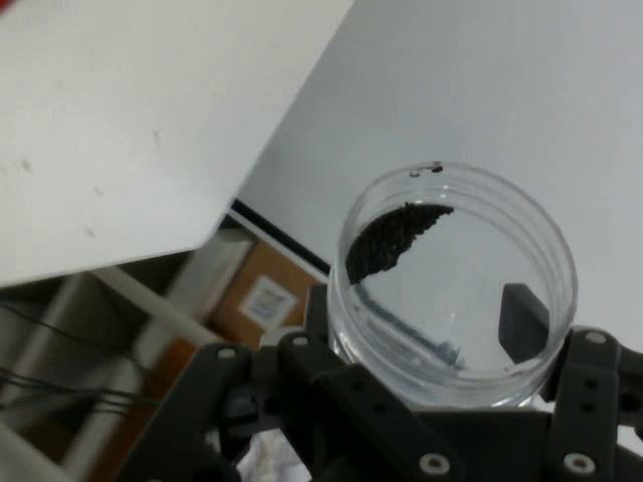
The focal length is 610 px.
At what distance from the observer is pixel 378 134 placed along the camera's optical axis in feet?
3.41

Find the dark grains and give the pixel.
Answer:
[392,240]

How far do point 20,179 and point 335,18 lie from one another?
440 millimetres

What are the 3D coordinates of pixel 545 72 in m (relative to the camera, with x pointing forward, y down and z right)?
(0.945, -0.259, 0.343)

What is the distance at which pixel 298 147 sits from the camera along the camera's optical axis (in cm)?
109.3

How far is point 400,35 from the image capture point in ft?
3.29

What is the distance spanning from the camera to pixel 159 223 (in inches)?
25.21

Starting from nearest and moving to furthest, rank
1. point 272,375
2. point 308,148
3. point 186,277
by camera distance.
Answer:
point 272,375 → point 308,148 → point 186,277

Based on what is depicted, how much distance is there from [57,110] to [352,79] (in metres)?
0.70

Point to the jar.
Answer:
[457,276]

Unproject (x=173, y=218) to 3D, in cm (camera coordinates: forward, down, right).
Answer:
(66.5, -2.4, -16.3)

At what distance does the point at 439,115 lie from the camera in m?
1.00

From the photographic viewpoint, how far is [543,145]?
96.1 centimetres

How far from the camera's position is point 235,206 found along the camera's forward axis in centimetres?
92.2

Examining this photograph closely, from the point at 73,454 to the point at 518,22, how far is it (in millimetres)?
1133

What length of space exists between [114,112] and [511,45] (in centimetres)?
69.8

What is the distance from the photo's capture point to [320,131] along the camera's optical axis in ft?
3.52

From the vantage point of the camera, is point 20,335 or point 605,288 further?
point 20,335

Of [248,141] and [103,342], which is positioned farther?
[103,342]
